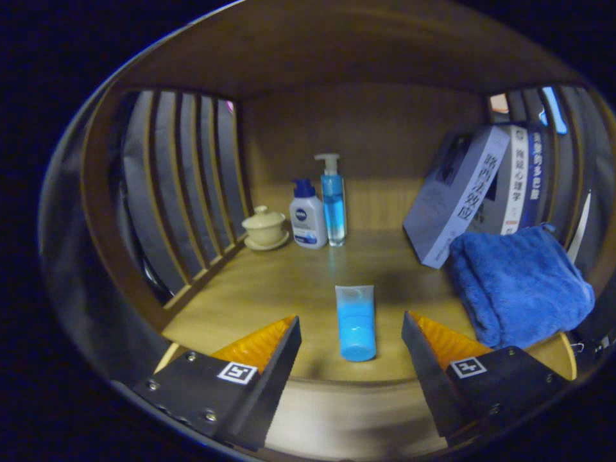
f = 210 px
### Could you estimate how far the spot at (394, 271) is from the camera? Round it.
0.28 meters

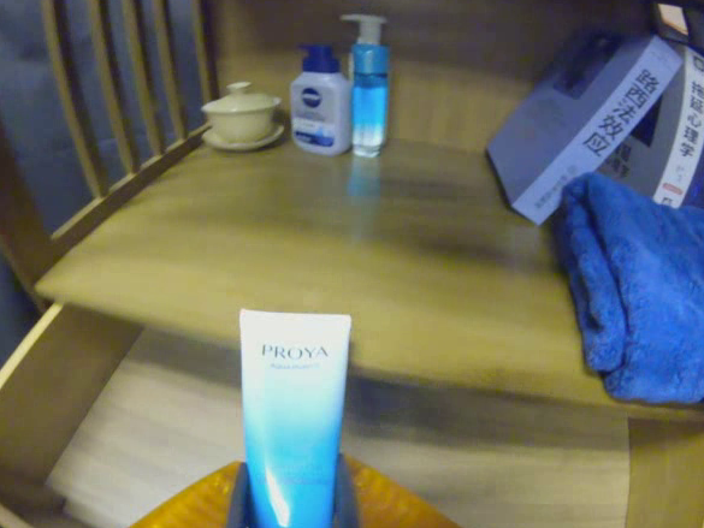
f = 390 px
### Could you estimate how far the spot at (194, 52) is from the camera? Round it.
0.38 meters

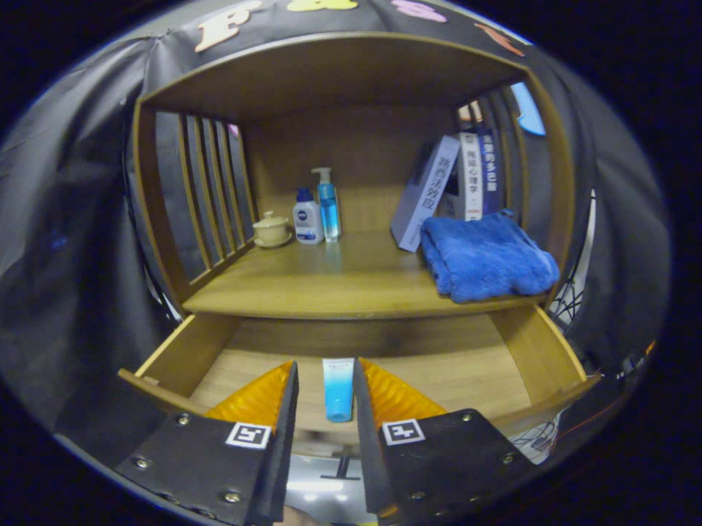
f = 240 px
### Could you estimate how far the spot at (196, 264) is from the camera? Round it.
0.62 meters

